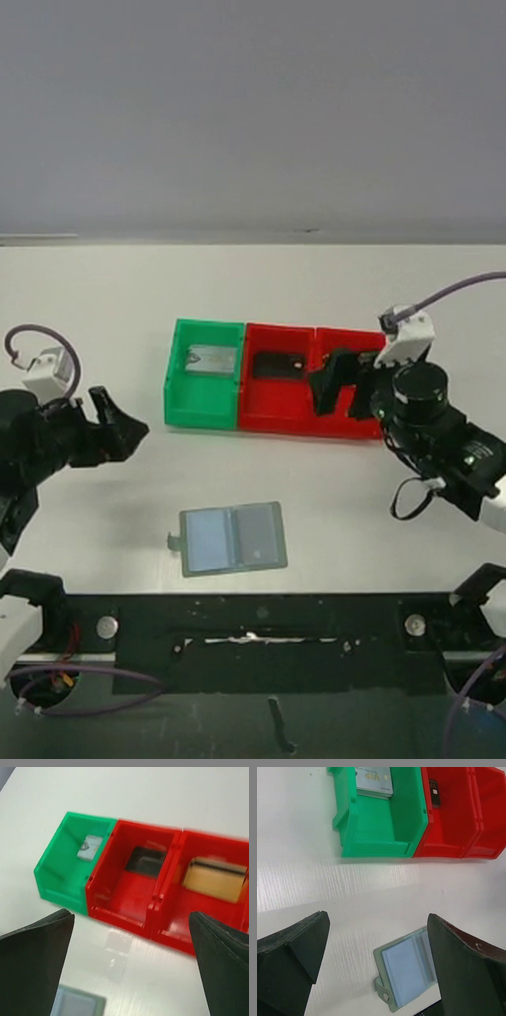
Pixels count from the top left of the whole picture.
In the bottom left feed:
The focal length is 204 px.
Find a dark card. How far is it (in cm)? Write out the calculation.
Pixel: (146, 860)
Opposite edges: (142, 874), (149, 849)
Apparent size = √((149 − 142)² + (874 − 849)²) = 26 px
Physical size ≈ 5.3 cm
Distance from the camera = focal length × physical size / apparent size = 204 × 5.3 / 26 = 41.6 cm
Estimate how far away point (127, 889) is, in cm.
39.6
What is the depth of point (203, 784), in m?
0.443
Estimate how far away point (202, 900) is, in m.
0.347
